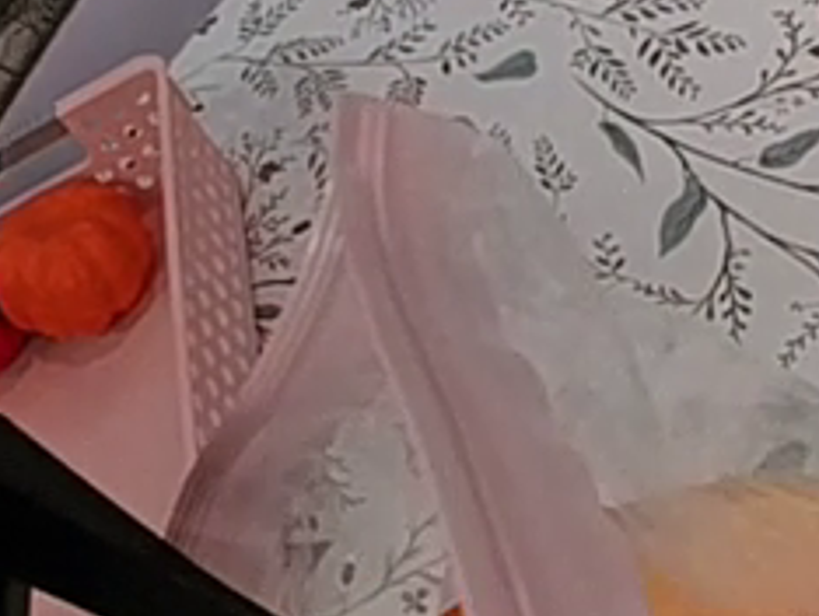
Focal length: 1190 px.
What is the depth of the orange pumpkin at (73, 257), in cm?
58.0
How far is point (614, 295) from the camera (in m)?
0.471
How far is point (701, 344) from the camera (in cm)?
43.9
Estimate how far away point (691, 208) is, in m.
0.483
